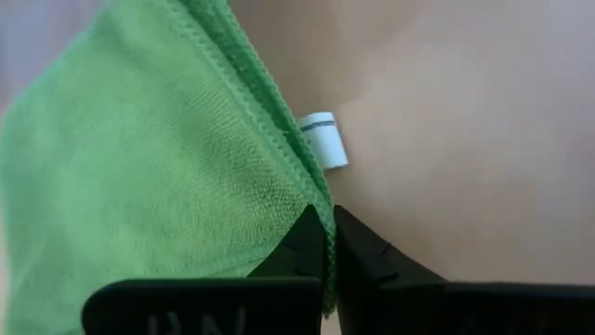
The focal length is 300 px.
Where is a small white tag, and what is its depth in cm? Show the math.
Position in the image: (323, 140)
Edges: (314, 113), (333, 169)
Apparent size = √((333 − 314)² + (169 − 113)²) = 59 px
True size ≈ 2.2 cm
Depth = focal length × true size / apparent size = 300 × 2.2 / 59 = 11.2 cm
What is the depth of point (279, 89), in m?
0.121
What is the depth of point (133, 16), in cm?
14.9
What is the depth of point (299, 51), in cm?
11.8
